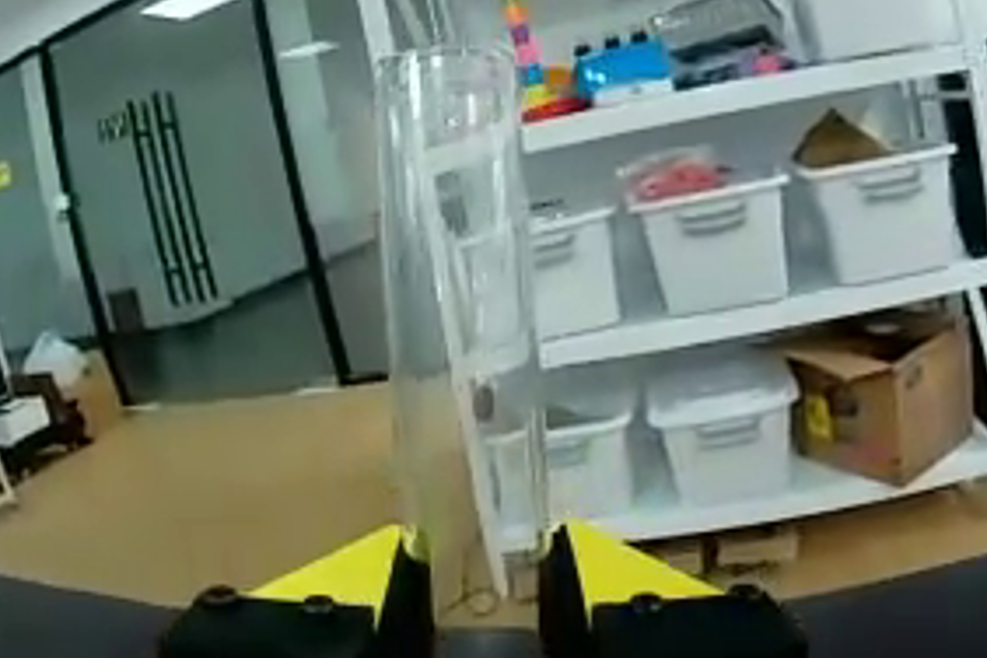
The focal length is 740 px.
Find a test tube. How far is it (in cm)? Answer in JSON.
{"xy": [453, 173], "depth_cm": 10.0}
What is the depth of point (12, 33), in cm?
365.5
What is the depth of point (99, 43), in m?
3.550
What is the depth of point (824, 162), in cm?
147.1
